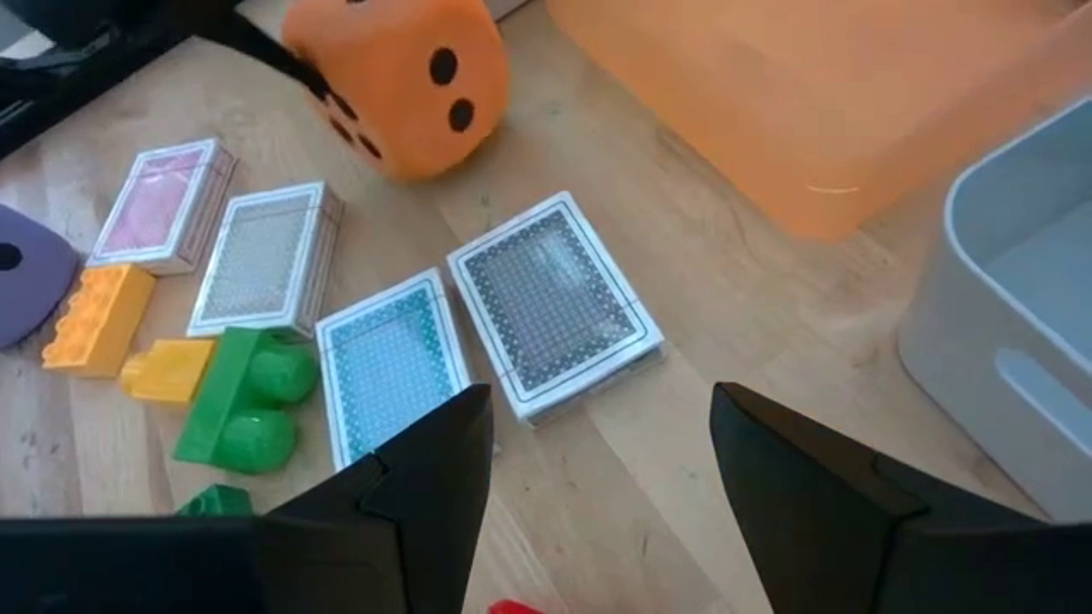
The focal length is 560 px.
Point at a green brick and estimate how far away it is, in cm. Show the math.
Pixel: (236, 437)
Opposite edges: (226, 468), (279, 339)
Size in the image = √((279 − 226)² + (468 − 339)²) = 139 px
Actual size ≈ 6.1 cm
Depth = focal length × actual size ÷ size in the image = 560 × 6.1 ÷ 139 = 24.6 cm
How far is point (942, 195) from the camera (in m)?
0.23
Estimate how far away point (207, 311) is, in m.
0.29
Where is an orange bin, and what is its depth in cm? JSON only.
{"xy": [836, 99], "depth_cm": 26.7}
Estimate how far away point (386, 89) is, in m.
0.24
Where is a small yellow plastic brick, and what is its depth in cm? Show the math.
Pixel: (86, 352)
Opposite edges: (75, 375), (124, 264)
Size in the image = √((124 − 75)² + (375 − 264)²) = 121 px
Actual size ≈ 6.7 cm
Depth = focal length × actual size ÷ size in the image = 560 × 6.7 ÷ 121 = 31.0 cm
